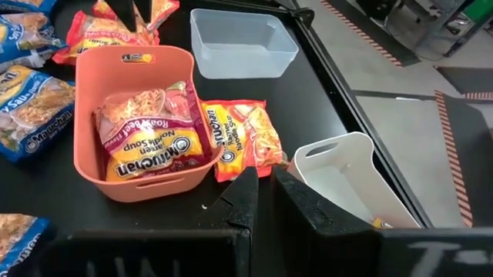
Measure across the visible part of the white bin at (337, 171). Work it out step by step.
Real size ≈ 14.9 cm
Edge pixels: (312, 143), (406, 209)
Size in pixels = √((406 − 312)² + (209 − 143)²) = 115 px
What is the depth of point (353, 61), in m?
2.387
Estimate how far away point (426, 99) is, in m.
2.350
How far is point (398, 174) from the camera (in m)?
0.413
